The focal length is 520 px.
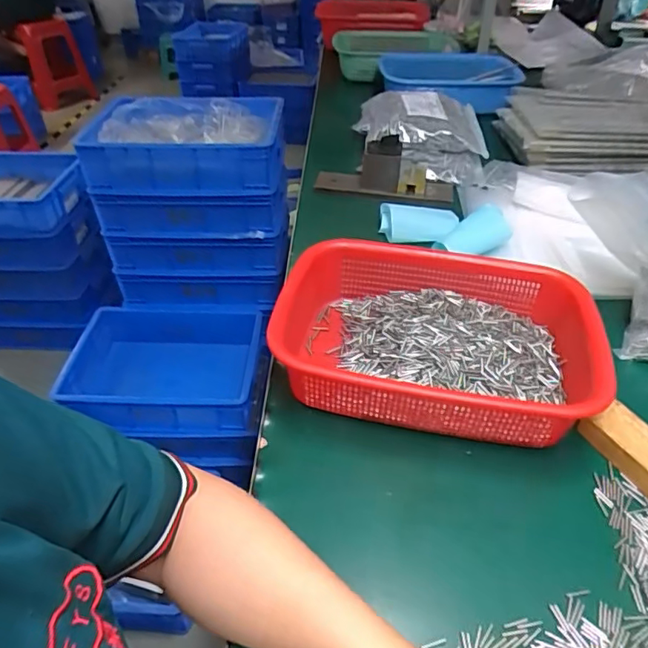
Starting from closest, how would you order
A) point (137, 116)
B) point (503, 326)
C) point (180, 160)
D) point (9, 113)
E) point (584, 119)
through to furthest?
1. point (503, 326)
2. point (584, 119)
3. point (180, 160)
4. point (137, 116)
5. point (9, 113)

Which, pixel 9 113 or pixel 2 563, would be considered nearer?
pixel 2 563

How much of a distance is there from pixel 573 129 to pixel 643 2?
134.5cm

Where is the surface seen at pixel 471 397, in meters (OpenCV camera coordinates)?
(0.114, 0.056, 0.404)

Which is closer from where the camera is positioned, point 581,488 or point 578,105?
point 581,488

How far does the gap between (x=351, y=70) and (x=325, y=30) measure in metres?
0.147

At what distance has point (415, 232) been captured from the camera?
704 mm

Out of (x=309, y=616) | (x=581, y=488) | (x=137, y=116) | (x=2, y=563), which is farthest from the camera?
(x=137, y=116)

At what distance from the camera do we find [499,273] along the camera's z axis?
54.9 cm

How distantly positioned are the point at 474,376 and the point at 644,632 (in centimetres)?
21.7

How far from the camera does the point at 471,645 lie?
1.105 feet

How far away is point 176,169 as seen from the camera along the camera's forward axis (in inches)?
42.53

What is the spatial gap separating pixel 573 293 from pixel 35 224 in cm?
129.4

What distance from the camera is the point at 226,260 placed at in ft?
3.983

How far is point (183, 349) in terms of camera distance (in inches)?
52.55

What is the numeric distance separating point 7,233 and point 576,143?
1346mm

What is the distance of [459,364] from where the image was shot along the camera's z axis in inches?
19.01

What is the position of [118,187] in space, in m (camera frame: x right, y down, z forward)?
(-0.428, -0.286, 1.096)

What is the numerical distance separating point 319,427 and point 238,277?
32.26 inches

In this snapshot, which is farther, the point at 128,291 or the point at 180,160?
the point at 128,291

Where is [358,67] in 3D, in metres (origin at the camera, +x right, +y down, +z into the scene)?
(0.081, -0.604, 1.233)

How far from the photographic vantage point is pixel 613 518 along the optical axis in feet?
1.328

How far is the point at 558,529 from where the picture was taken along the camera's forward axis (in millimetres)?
399
